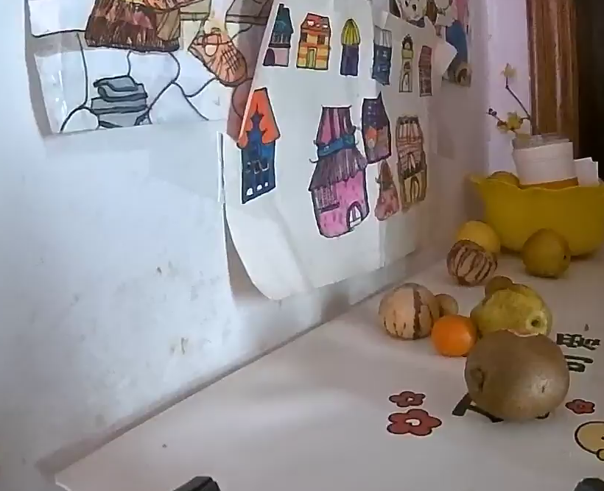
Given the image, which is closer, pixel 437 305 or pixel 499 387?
pixel 499 387

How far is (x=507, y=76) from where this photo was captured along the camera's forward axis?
0.770 m

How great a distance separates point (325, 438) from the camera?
282 mm

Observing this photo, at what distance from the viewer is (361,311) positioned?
1.585 feet

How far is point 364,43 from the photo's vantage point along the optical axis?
0.478 metres

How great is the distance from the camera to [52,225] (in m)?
0.265

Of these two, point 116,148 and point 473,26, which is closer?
point 116,148

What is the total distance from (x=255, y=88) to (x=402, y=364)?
0.220 meters

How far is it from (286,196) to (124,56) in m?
0.173

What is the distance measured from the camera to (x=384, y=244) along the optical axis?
51.9 cm

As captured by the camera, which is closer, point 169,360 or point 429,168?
point 169,360

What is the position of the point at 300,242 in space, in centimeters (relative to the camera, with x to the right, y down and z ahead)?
(-0.1, -0.2, 42.0)

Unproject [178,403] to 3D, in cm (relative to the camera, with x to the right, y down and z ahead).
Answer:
(-8.2, 9.8, 33.6)

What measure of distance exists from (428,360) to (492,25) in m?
0.634

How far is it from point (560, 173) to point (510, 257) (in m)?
0.130

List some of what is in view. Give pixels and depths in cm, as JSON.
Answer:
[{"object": "flower", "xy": [513, 123], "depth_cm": 71.8}, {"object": "striped melon-like fruit", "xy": [405, 311], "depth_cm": 41.1}, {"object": "yellow-green pear", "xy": [514, 311], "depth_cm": 35.1}, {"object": "brown kiwi", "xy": [518, 376], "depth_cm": 26.5}, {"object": "orange mandarin", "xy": [453, 336], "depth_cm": 37.5}, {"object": "yellow bowl", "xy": [547, 214], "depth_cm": 61.3}]

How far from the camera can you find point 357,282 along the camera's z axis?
1.675ft

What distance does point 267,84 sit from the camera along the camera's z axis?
38.3 cm
